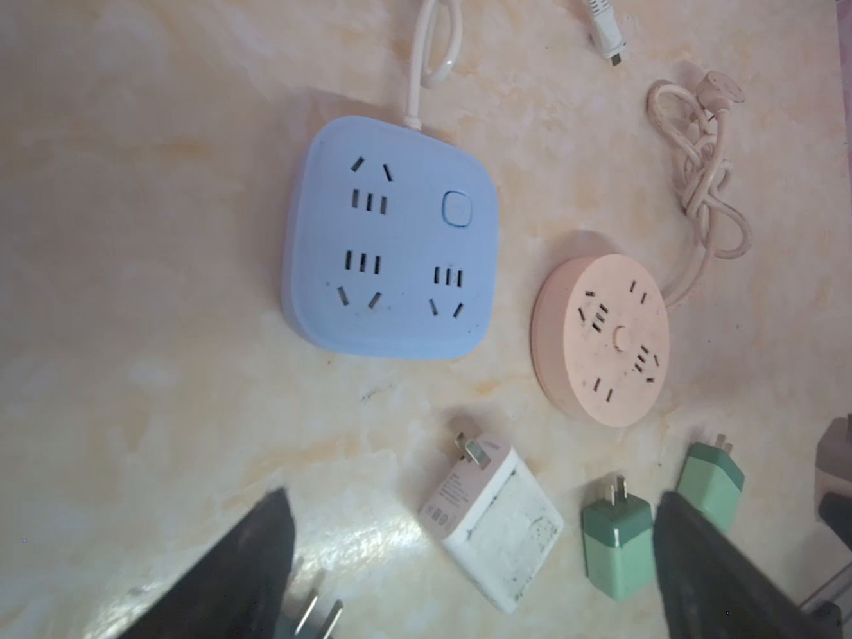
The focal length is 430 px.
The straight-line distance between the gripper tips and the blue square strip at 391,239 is 11.9cm.
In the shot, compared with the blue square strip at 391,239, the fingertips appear lower.
